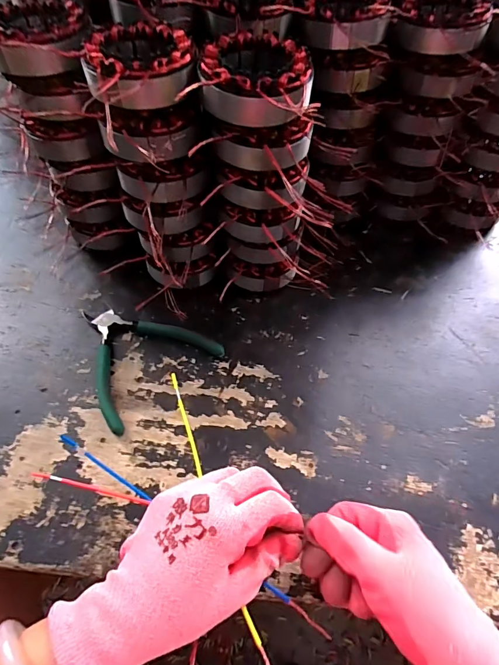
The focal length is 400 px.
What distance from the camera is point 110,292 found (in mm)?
457

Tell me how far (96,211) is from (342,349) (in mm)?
317

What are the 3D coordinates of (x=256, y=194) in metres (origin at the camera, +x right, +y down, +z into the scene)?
(0.006, -0.126, 0.366)

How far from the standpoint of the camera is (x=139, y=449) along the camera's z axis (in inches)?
14.00

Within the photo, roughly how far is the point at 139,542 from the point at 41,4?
1.432ft

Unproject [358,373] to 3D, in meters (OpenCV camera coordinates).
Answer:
(0.112, 0.042, 0.412)

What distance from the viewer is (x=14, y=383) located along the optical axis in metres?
0.39

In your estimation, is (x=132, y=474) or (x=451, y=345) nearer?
(x=132, y=474)

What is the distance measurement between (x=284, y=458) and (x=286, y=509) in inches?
3.87

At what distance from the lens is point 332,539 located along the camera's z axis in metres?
0.26

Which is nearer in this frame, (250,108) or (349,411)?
(250,108)

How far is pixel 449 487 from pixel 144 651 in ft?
0.88

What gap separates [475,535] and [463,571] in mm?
32

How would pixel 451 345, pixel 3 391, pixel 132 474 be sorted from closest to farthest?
pixel 132 474
pixel 3 391
pixel 451 345

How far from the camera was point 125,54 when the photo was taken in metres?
0.33

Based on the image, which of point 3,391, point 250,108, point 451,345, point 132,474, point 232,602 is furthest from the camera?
point 451,345

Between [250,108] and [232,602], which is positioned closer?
[232,602]

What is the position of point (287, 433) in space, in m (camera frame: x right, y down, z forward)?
(0.035, 0.094, 0.371)

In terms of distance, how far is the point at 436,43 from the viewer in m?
0.38

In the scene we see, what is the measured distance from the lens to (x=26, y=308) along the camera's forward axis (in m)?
0.44

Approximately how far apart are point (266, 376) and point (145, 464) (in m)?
0.14

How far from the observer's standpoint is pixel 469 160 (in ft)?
1.57

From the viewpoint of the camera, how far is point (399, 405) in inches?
15.42
